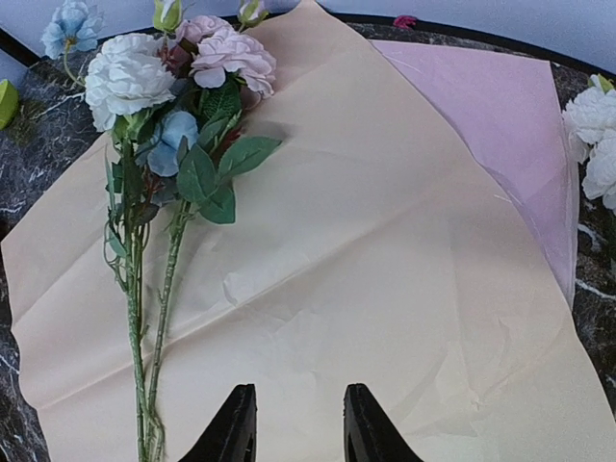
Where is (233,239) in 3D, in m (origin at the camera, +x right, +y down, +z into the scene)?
(-0.052, 0.006, 0.257)

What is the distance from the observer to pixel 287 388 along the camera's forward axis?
0.22 m

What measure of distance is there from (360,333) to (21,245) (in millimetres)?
456

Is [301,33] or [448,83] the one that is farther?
[301,33]

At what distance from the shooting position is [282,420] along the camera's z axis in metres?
0.21

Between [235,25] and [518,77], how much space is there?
297 millimetres

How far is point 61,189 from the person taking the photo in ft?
1.13

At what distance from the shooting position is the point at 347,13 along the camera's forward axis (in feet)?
0.99

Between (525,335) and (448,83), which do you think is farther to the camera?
(448,83)

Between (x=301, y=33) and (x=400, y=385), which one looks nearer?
(x=400, y=385)

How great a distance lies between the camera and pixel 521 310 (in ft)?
0.60

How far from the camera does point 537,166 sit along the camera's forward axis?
0.21 metres

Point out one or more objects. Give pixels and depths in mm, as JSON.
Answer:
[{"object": "loose blue blossom", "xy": [71, 23], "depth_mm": 205}, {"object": "flowers", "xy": [164, 144], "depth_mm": 239}, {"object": "tan kraft sheet", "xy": [366, 269], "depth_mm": 221}, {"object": "pink sheet", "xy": [491, 106], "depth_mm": 227}]

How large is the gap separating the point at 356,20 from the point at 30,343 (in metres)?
0.55

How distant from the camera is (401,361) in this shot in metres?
0.20

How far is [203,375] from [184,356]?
0.076ft

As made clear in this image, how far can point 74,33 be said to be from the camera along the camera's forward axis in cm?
21.3

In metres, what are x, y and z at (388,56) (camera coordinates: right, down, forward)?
(0.079, -0.156, 0.259)
